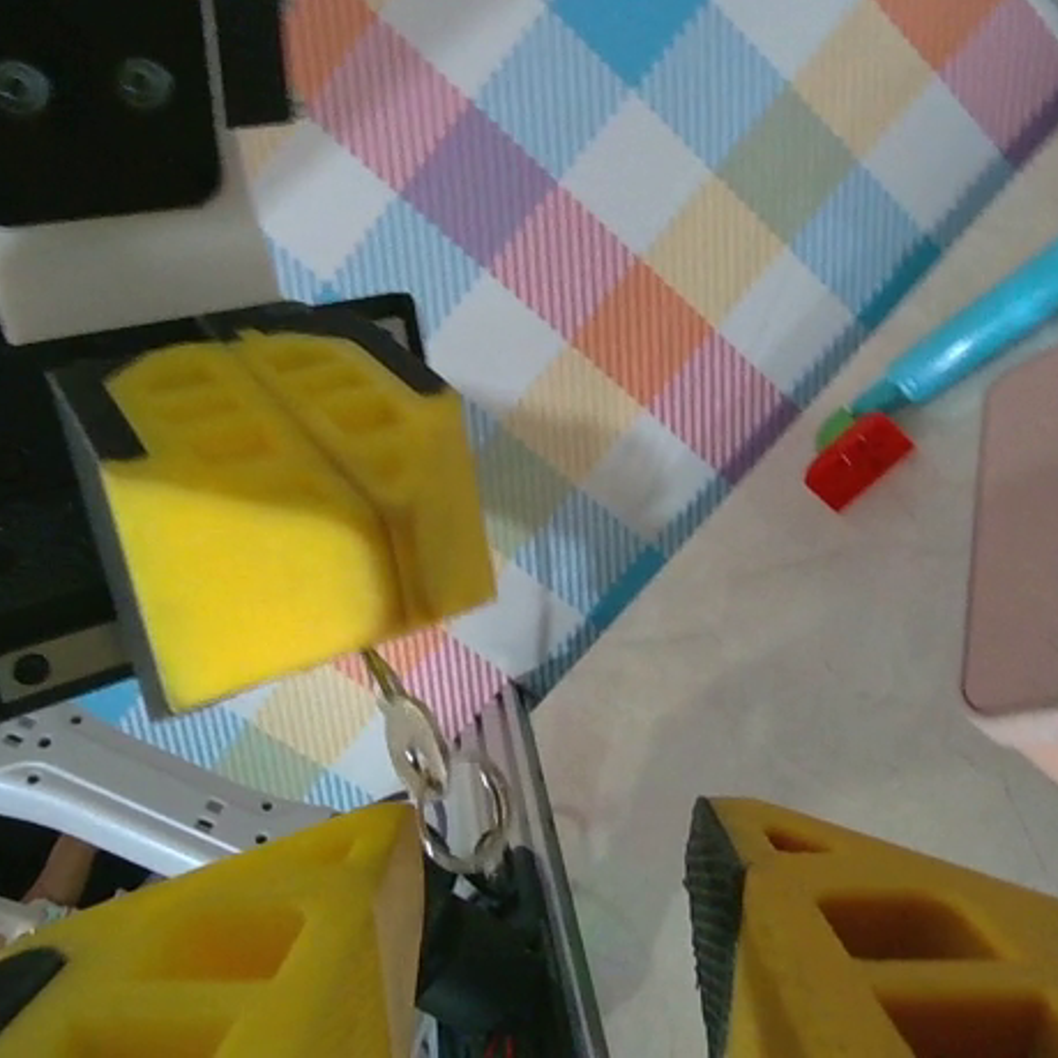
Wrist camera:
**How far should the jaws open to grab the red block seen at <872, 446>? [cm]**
About 3.6 cm.

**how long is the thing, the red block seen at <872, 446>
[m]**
About 0.062 m.

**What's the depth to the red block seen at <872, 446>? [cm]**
About 56.0 cm.

